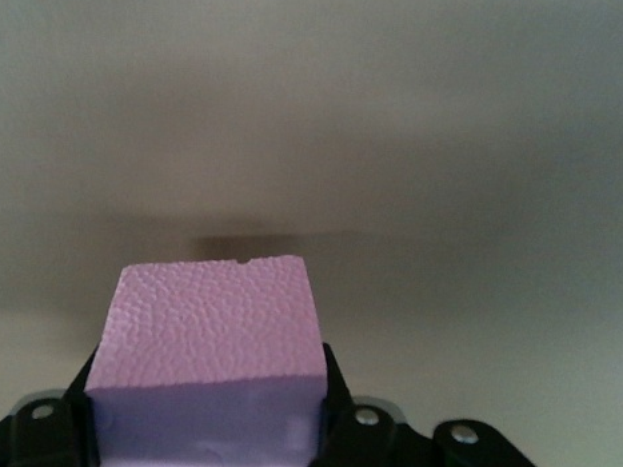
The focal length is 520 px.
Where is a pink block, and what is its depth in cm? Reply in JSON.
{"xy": [207, 383], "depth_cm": 11.8}
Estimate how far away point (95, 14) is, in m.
0.159
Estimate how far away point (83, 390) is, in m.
0.125
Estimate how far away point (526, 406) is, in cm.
24.4
